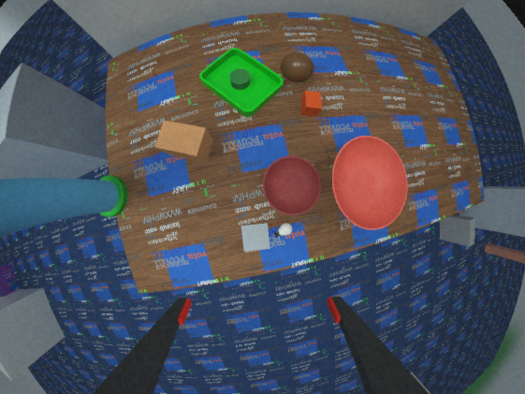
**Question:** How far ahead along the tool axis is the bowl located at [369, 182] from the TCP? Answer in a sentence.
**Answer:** The along-axis distance from the fingertips to the bowl located at [369, 182] works out to 0.30 metres.

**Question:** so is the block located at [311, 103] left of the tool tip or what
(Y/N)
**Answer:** N

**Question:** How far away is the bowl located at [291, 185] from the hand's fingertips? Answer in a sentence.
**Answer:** From the fingertips, the distance to the bowl located at [291, 185] comes to 0.30 metres.

